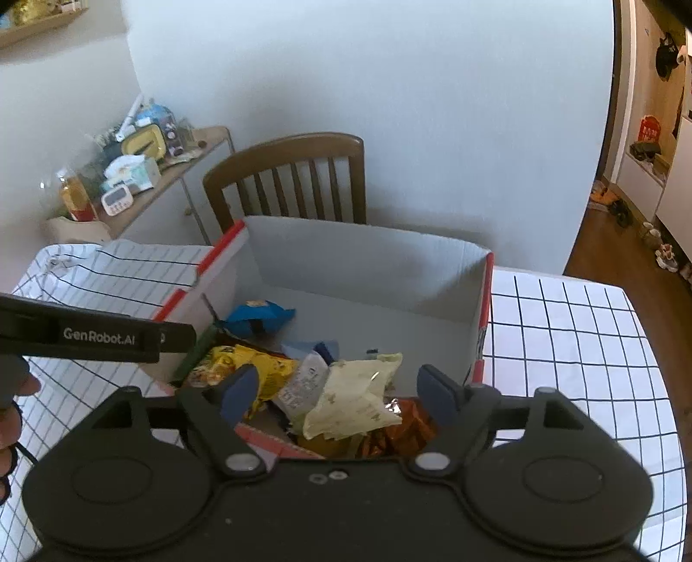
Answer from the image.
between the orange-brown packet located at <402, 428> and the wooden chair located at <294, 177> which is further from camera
The wooden chair, I'd say.
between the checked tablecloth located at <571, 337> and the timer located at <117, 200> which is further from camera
The timer, I'd say.
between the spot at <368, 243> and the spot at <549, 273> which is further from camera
The spot at <549, 273>, I'd say.
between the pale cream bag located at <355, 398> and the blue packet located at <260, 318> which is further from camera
The blue packet, I'd say.
